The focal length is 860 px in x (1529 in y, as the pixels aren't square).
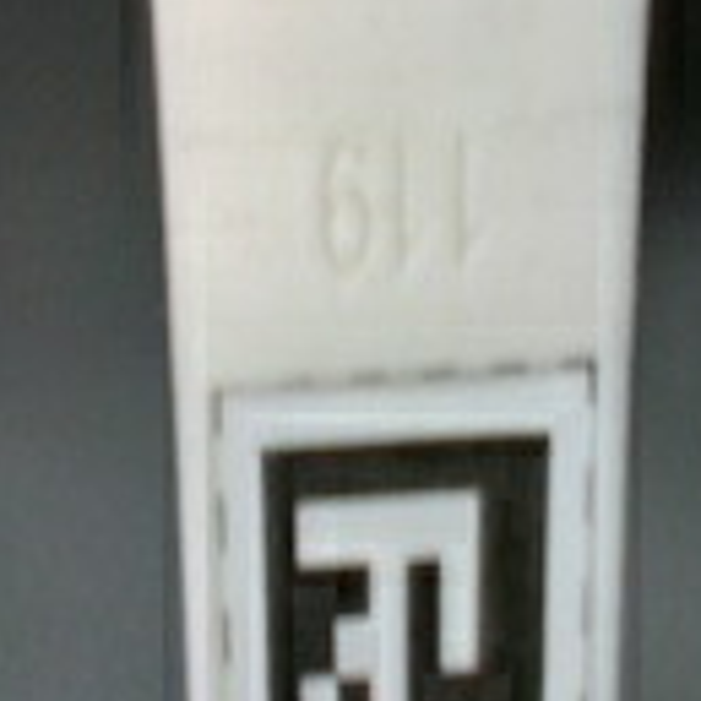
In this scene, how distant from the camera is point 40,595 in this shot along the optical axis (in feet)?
0.412

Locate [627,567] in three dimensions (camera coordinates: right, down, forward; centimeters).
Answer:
(3.8, 1.7, 11.7)

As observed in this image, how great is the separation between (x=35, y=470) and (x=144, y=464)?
1.6 cm

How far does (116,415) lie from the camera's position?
0.119 m

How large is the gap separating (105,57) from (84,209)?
12 mm

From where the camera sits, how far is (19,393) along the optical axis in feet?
0.392

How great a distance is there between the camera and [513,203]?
61 mm

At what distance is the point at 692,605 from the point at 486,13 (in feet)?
0.249

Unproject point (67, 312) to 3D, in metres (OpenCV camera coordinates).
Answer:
(-0.038, -0.003, 0.117)

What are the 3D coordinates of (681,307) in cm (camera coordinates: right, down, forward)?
(4.2, -0.3, 10.9)

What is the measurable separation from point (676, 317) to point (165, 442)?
68 millimetres

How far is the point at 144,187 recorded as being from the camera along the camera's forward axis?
0.112 m

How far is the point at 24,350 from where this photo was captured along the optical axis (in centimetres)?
11.8

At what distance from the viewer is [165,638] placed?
12.5cm

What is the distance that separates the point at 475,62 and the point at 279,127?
14 mm

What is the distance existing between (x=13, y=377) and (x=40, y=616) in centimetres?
2.1

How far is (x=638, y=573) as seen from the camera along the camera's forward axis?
11.7 cm

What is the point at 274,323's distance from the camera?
6.2 cm
